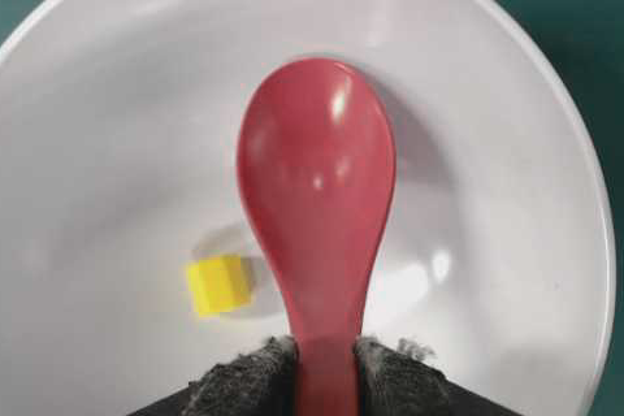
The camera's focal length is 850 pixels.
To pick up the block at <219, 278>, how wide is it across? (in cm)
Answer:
1.7 cm
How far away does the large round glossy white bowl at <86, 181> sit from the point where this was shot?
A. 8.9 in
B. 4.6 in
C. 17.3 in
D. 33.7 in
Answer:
A
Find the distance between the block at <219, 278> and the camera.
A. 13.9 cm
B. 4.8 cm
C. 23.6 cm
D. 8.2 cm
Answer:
C
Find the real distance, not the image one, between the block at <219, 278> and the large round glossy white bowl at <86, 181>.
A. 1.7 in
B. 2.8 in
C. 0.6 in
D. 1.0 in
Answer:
A
